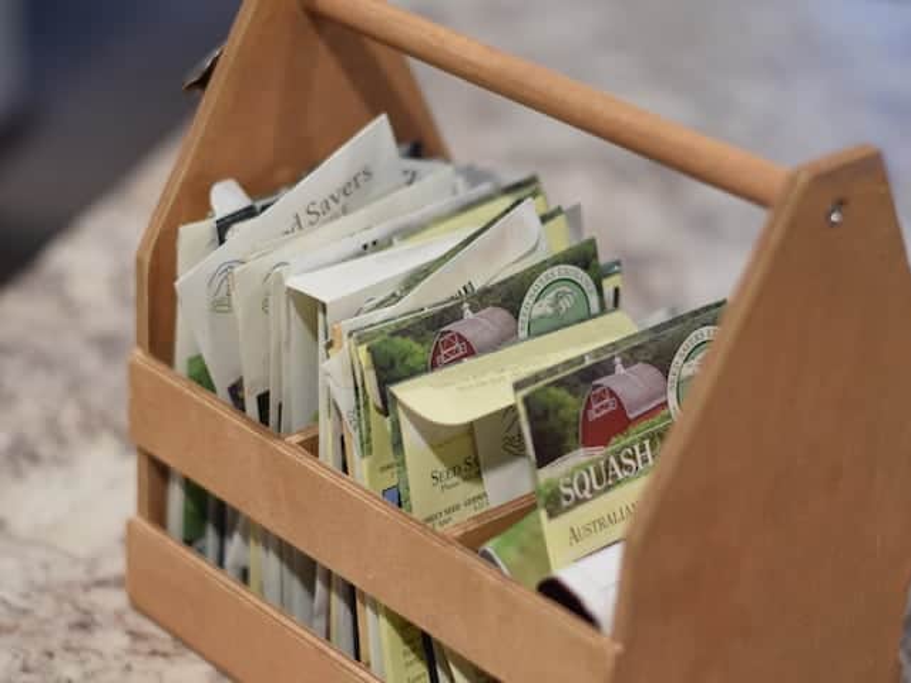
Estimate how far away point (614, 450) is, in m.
0.96
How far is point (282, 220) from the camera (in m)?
1.04
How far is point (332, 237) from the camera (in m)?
1.02
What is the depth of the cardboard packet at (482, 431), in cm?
98.5
